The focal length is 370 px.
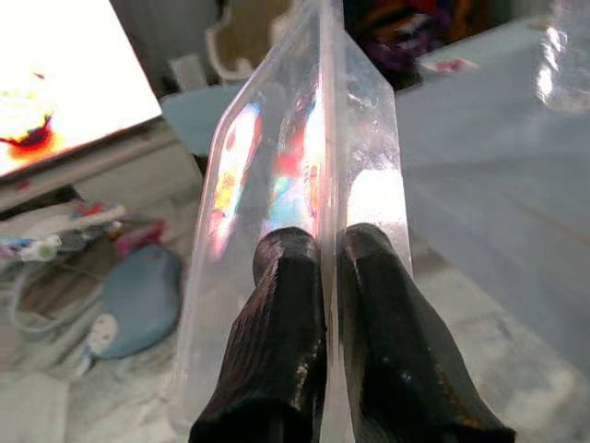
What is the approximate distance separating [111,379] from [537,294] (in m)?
1.180

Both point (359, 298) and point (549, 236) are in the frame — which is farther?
point (549, 236)

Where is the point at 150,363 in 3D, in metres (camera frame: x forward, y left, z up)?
(1.082, 0.422, -0.420)

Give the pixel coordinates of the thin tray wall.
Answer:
(314, 139)

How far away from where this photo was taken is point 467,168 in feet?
0.860

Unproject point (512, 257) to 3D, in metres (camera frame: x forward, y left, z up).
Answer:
(0.197, -0.114, -0.020)

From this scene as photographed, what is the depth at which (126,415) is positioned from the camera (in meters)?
0.973

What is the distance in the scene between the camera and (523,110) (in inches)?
11.87

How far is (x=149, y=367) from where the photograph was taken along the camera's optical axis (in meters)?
1.072

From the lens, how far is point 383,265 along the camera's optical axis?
73 mm

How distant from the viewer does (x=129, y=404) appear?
0.997 metres

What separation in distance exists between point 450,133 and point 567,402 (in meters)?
0.809

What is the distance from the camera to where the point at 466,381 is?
6.2 cm

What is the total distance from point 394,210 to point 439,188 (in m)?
0.117

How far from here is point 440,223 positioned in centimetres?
24.5

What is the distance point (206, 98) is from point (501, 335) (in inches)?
36.98

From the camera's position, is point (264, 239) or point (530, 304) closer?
point (264, 239)

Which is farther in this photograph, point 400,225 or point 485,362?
point 485,362
